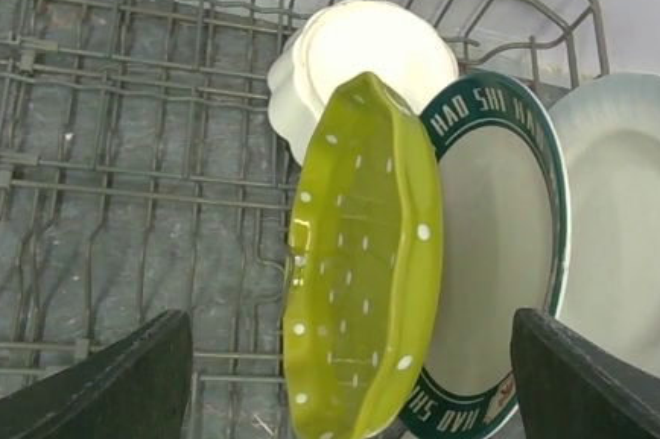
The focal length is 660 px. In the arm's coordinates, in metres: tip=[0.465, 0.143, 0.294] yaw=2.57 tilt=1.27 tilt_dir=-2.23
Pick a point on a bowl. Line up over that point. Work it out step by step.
Bowl: pixel (364, 35)
Where the gripper would land: (238, 433)
Offset right in the picture ≈ 0.062 m
Offset up in the picture ≈ 0.255 m
Picture right, in the arm's axes = (cos(yaw), sin(yaw)) = (cos(2.57), sin(2.57)) = (-0.841, 0.541)
Picture up, in the arm's axes = (-sin(yaw), cos(yaw)) = (-0.541, -0.841)
Move = offset right × picture right + offset up × picture up = 0.062 × (-0.841, 0.541) + 0.255 × (-0.541, -0.841) = (-0.190, -0.181) m
New position = tip + move = (0.465, 0.143) + (-0.190, -0.181) = (0.275, -0.038) m
Distance to move = √((-0.190)² + (-0.181)²) = 0.262 m
Lined up already (within 0.02 m)? 0.262 ≥ 0.02, so no
